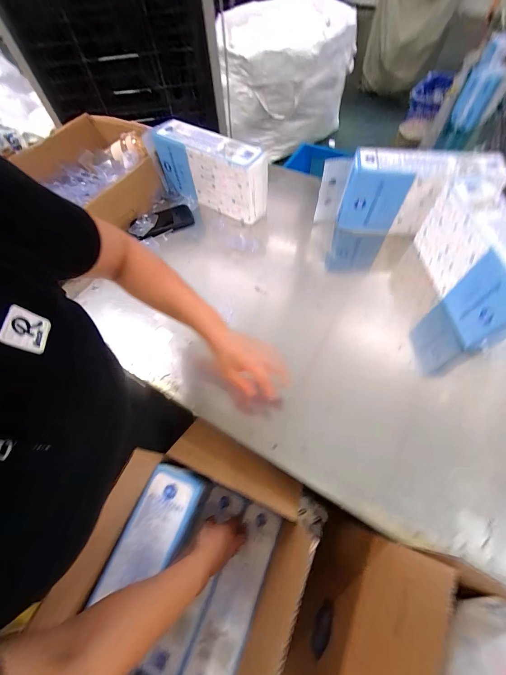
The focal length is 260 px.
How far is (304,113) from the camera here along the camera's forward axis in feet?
6.05

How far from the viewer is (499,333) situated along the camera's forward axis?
1.563 feet

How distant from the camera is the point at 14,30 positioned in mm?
756

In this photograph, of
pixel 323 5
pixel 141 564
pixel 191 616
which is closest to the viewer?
pixel 141 564

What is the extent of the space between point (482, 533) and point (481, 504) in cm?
3.9

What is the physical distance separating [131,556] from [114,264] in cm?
44.9

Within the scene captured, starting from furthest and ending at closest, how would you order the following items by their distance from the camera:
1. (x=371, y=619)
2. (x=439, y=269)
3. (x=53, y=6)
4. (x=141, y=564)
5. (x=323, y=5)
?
1. (x=323, y=5)
2. (x=53, y=6)
3. (x=439, y=269)
4. (x=141, y=564)
5. (x=371, y=619)

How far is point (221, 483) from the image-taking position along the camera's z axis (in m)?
0.47

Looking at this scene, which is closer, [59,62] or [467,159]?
[467,159]

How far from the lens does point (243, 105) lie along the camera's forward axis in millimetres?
1756

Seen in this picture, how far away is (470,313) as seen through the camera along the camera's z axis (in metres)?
0.52

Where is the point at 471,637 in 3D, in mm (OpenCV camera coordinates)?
(257, 353, 310)

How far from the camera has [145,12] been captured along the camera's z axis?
30.16 inches

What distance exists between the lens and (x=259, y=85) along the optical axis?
162.6 centimetres

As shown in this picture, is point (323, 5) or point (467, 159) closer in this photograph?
point (467, 159)

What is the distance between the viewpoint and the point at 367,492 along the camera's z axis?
16.73 inches

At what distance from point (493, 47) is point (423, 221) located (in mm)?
2063

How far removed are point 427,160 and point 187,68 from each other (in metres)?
0.81

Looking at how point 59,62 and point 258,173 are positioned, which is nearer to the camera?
point 258,173

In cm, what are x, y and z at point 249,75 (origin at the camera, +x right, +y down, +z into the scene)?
(-2.3, -158.2, 159.4)

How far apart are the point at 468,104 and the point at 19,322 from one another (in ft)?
5.43

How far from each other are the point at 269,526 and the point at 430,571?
1.088ft

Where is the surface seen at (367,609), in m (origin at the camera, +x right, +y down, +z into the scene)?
(0.167, 0.395, 0.384)
